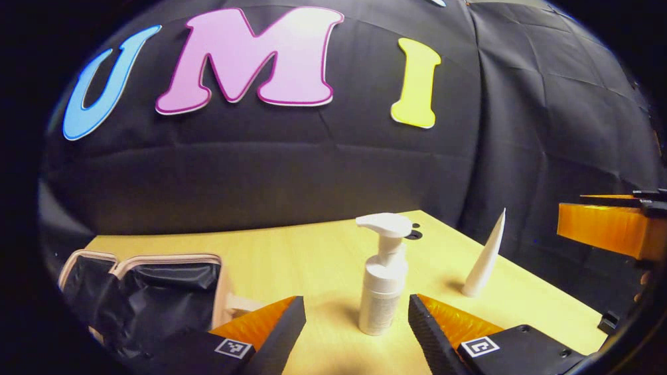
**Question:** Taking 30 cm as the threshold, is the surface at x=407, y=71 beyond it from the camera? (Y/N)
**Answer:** Y.

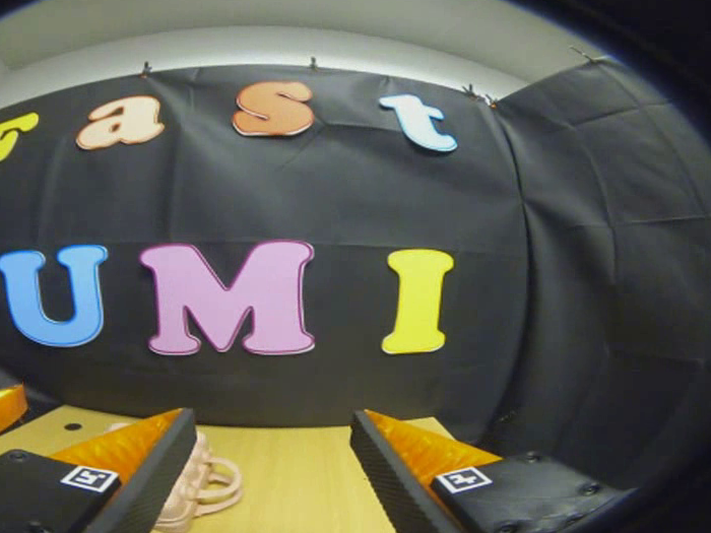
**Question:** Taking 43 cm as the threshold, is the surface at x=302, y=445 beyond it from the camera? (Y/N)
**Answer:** Y.

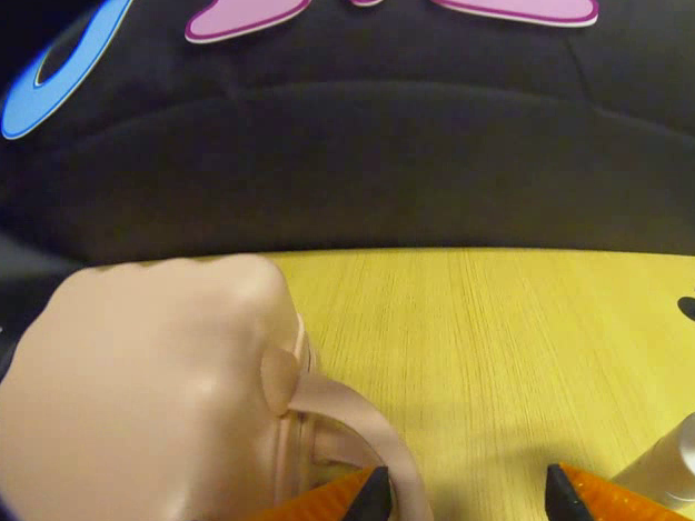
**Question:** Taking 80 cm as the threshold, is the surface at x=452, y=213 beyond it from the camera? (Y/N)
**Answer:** N.

